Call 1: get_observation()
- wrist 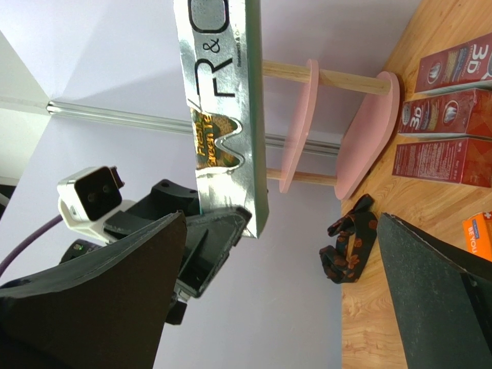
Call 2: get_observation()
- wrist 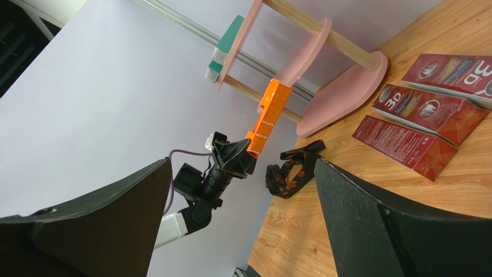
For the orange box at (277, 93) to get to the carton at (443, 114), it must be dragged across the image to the right.
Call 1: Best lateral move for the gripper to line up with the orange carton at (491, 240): right.
